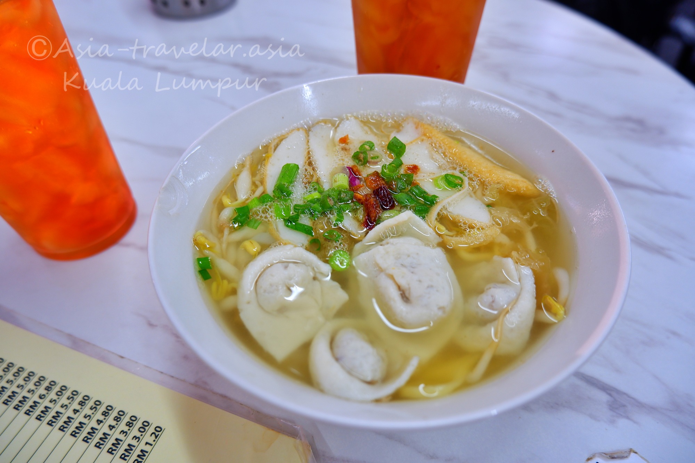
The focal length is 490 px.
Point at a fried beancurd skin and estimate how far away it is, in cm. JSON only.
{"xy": [480, 163], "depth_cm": 25.4}
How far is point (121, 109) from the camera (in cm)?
33.7
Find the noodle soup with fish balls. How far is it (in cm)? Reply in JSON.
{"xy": [386, 258], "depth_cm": 21.2}
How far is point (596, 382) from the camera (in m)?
0.204
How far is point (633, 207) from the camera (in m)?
0.272
